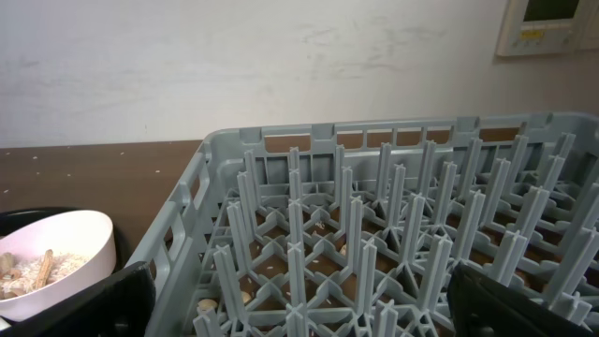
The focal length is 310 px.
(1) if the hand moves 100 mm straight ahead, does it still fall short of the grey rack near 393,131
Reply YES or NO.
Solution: YES
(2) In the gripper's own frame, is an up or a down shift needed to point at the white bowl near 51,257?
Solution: down
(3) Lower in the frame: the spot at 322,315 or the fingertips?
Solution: the spot at 322,315
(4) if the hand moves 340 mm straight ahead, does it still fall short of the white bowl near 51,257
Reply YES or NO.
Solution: NO
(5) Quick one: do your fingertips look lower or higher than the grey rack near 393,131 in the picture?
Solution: lower
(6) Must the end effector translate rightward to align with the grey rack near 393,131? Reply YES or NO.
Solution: YES
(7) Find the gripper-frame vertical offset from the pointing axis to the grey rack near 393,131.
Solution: 52 mm down
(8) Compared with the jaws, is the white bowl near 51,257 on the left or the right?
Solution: left
